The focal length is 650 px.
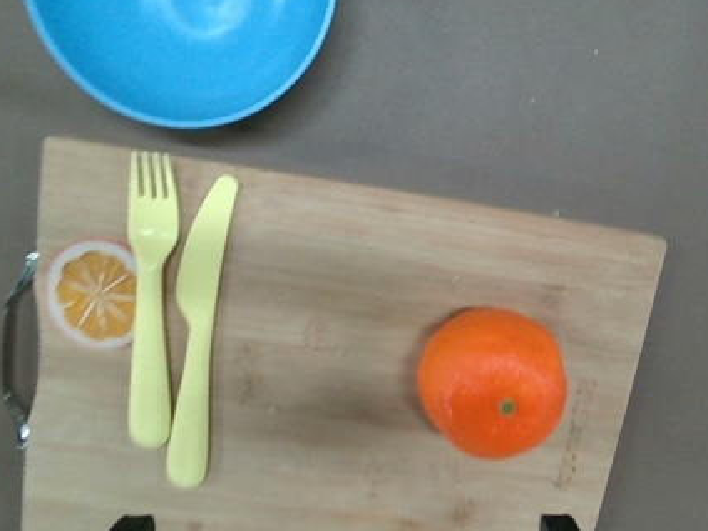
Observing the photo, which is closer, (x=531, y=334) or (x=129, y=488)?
(x=531, y=334)

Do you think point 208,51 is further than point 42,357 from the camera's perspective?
No

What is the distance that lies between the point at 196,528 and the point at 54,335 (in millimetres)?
136

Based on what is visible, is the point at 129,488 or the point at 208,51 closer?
the point at 208,51

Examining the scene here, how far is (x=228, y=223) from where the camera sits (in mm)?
341

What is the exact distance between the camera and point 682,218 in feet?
1.151

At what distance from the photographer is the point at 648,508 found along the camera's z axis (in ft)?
1.252

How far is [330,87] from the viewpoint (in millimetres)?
343

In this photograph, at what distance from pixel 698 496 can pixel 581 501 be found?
7.9 centimetres

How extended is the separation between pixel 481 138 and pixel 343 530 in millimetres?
237

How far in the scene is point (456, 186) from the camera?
0.350m

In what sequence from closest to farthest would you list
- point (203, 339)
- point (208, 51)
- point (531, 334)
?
1. point (531, 334)
2. point (208, 51)
3. point (203, 339)

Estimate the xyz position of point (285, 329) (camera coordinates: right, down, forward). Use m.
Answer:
(-0.037, 0.034, 0.351)

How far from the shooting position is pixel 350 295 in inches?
13.68

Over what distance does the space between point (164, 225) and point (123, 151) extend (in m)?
0.043

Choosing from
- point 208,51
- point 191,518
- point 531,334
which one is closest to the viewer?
point 531,334

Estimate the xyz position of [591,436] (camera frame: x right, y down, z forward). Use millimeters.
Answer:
(136, 98, 360)

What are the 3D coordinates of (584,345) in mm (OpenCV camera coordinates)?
(128, 45, 351)

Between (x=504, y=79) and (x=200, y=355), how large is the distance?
0.219 metres

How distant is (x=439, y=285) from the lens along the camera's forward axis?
1.137 ft

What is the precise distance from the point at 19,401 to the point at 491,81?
317 mm

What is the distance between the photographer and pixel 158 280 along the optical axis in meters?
0.344

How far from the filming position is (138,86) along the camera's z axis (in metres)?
0.313
